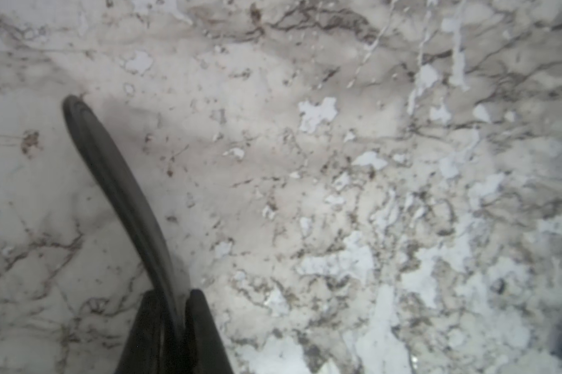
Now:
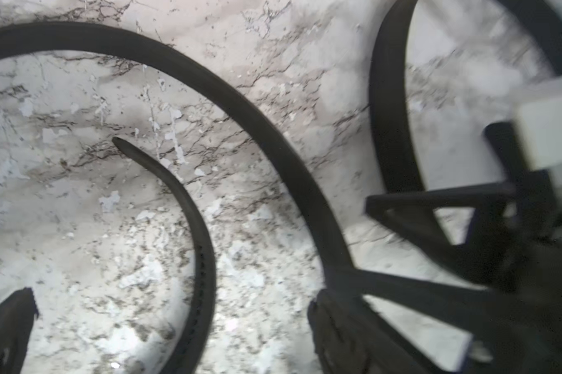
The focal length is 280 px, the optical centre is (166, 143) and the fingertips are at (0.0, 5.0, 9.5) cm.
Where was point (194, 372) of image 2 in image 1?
out of view
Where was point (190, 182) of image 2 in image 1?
[458, 125]
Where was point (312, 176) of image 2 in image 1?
out of view
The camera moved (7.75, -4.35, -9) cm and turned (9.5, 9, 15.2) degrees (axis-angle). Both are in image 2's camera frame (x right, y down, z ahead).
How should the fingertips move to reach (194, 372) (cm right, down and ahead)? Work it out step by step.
Same point in image 1: out of view, so can't triangulate
Depth by eye ≈ 18.6 cm
Right of the camera ≈ 1.9 cm
Down from the camera ≈ 14.3 cm
From the fingertips = (right, down, depth) - fingertips = (1.9, 14.3, 18.6) - (0.0, 5.0, 9.5) = (1.9, 9.3, 9.1) cm
If I closed now, would that point be between the fingertips? no
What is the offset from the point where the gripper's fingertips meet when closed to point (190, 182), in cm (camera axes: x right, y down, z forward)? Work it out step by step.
Same point in image 1: (458, 125)
Lens distortion: small
With the camera's turn undone = (458, 125) rotated by (-9.5, -9, -15.2) degrees = (369, 110)
Disparity in x = 369 - 190 = 179 px
Pixels from centre = 369 - 166 = 203 px
Depth = (focal length × move right - pixels from centre × move ahead) / disparity = (280 × 7.75 - 203 × (-9)) / 179 = (2170 - (-1827)) / 179 = 3997 / 179 = 22.3 cm
Right of the camera ≈ 1.9 cm
Down from the camera ≈ 2.9 cm
From the fingertips = (right, down, depth) - fingertips = (1.9, 2.9, 22.3) - (0.0, 5.0, 9.5) = (1.9, -2.1, 12.8) cm
If I closed now, would that point be between the fingertips? no
